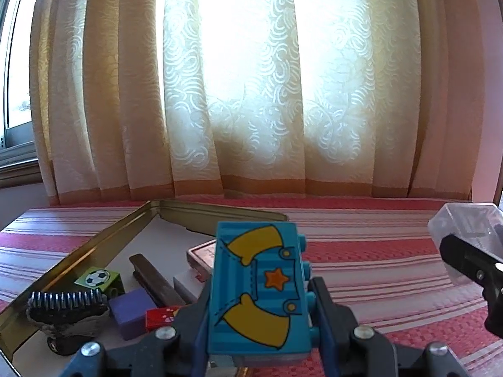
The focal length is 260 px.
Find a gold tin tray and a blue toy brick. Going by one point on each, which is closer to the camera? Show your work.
Gold tin tray: pixel (61, 264), depth ≈ 18.8 cm
Blue toy brick: pixel (258, 294), depth ≈ 9.7 cm
Comparison: 9.7 < 18.8
Closer: blue toy brick
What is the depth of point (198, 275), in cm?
21.9
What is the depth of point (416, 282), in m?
0.264
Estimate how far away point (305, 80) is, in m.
0.429
